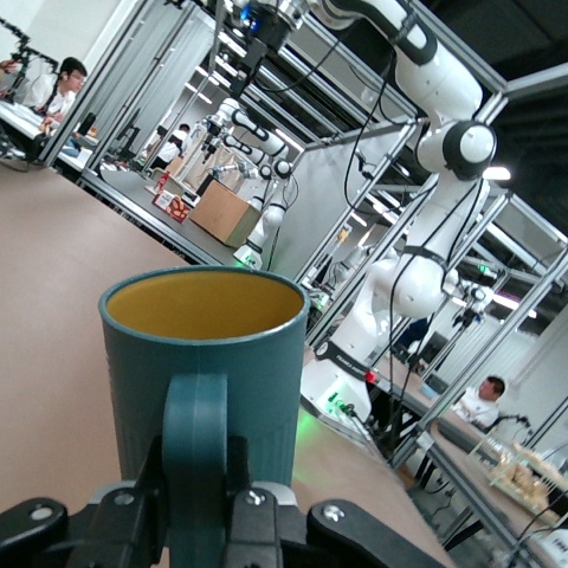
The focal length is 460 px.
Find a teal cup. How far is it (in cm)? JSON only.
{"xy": [240, 326], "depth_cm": 20.2}
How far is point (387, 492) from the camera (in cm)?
86.5
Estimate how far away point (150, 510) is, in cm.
12.4
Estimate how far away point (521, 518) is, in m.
1.44
